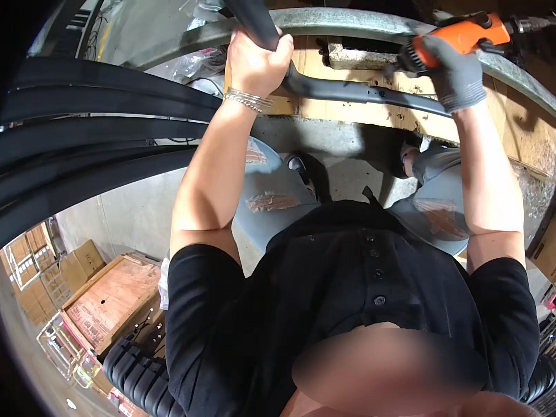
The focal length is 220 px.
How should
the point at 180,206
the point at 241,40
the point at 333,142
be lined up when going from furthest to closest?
the point at 333,142 > the point at 180,206 > the point at 241,40

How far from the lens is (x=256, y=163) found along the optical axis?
0.406m

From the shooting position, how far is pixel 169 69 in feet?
2.279

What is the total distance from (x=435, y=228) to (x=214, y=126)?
1.223 feet

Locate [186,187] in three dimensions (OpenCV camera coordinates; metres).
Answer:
(-0.110, -0.025, 0.241)

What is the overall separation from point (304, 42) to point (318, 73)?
0.285ft

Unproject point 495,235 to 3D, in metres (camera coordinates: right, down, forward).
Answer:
(0.267, 0.033, 0.162)

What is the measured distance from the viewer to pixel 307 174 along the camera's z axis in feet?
2.255

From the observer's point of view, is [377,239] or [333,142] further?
[333,142]

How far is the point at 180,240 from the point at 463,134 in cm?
37.2

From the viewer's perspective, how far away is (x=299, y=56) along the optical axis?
38.5 cm

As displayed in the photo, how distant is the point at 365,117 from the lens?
0.394 meters

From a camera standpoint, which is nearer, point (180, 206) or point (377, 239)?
point (377, 239)

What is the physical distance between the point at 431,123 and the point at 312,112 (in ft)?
0.874

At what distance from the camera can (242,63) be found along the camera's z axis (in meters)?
0.195

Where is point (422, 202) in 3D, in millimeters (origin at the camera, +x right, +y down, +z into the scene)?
(262, -12, 328)

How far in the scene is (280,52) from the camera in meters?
0.200

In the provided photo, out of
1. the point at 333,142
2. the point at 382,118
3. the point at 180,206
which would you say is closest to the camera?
the point at 180,206

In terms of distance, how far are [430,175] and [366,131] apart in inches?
13.94

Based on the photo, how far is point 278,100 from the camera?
0.436 meters

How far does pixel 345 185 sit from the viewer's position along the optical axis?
71.3 centimetres

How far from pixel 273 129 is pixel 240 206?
41.7 centimetres
